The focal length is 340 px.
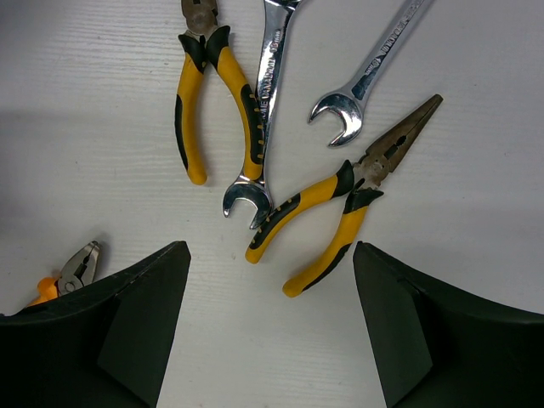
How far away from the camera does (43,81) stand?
0.753ft

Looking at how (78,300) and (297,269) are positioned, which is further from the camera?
(297,269)

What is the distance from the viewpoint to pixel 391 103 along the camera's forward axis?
0.22 meters

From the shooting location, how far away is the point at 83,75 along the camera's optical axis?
22.7 centimetres

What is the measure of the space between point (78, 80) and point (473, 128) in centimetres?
26.6

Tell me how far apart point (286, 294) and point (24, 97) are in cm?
23.1

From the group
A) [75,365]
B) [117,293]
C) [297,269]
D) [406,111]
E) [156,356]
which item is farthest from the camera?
[297,269]

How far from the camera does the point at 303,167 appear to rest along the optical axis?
0.23m

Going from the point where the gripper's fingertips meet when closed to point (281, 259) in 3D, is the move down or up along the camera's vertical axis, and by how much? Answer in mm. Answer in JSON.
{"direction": "down", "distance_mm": 20}

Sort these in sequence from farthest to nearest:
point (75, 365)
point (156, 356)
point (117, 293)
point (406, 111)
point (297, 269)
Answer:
point (297, 269), point (406, 111), point (156, 356), point (117, 293), point (75, 365)

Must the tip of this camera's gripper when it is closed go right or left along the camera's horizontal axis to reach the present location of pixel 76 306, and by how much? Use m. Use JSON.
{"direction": "left", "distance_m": 0.045}

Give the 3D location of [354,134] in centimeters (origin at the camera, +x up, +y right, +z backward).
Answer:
(4.4, 5.6, -21.9)

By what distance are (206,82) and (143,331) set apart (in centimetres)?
17.0

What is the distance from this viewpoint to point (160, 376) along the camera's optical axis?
114 millimetres

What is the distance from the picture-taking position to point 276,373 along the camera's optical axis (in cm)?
26.1

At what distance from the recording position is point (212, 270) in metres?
0.25

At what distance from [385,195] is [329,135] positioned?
56 mm

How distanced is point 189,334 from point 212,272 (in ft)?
0.18

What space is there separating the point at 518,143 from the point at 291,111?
0.15 metres

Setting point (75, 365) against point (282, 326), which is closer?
point (75, 365)

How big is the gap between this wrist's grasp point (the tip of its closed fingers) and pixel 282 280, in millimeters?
103

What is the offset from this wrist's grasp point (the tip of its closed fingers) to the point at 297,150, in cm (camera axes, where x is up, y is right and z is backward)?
(5.6, 1.9, -7.7)

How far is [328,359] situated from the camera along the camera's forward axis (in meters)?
0.26

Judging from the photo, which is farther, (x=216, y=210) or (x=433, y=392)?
(x=216, y=210)

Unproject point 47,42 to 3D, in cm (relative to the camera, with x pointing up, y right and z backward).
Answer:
(10.8, -15.0, -22.4)

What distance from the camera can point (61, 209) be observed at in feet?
0.81

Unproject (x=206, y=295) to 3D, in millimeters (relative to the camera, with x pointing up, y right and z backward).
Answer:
(-70, -47, -252)
